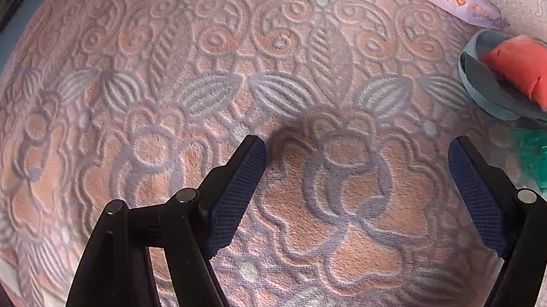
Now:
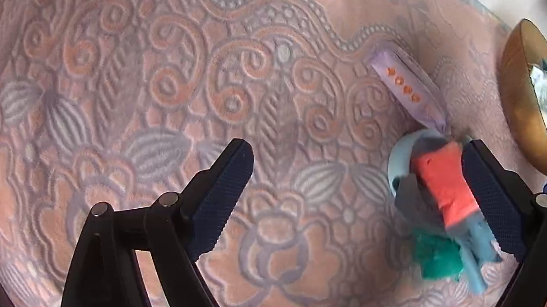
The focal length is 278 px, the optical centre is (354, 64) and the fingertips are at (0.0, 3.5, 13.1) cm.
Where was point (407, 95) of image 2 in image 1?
[451, 1]
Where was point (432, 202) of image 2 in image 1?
[518, 92]
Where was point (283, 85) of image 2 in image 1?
[327, 21]
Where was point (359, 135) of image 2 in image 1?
[418, 50]
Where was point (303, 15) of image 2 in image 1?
out of view
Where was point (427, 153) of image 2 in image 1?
[495, 47]
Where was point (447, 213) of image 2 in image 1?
[538, 94]
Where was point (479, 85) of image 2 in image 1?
[533, 3]
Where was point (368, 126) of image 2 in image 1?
[425, 42]
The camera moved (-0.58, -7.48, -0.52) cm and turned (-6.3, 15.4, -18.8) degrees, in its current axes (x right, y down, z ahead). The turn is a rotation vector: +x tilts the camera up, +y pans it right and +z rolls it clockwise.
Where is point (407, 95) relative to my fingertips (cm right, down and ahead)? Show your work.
In image 1: (451, 1)
Lens distortion: small
Without the rotation = (451, 1) rotated by (6.3, -15.4, 18.8) degrees = (394, -5)
Parallax in y = -5 - 95 = -100 px
Pixels from centre = -5 - 64 = -69 px
Depth = (focal length · move down - pixels from centre · move ahead) / parallax = (278 · (-7.48) - (-69) · (-0.52)) / (-100) = (-2079.44 - 35.88) / (-100) = -2115.32 / (-100) = 21.2 cm
Right of the camera = (x - centre x) · depth / focal length = (407 - 354) · 21.2 / 278 = 4.0 cm
Down from the camera = (y - centre y) · depth / focal length = (95 - 64) · 21.2 / 278 = 2.4 cm
Offset = (right, down, depth) - fingertips = (4.0, 2.4, 21.2) - (0.0, 3.5, 13.1) = (4.0, -1.1, 8.1) cm
Would closing now pinch that exact spot? no
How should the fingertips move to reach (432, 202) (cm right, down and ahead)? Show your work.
In image 1: (518, 92)
Lens distortion: too large to triangulate
Depth by eye ≈ 17.3 cm
Right of the camera ≈ 5.5 cm
Down from the camera ≈ 9.7 cm
Offset = (right, down, depth) - fingertips = (5.5, 9.7, 17.3) - (0.0, 3.5, 13.1) = (5.5, 6.2, 4.2) cm
Would closing now pinch that exact spot? no
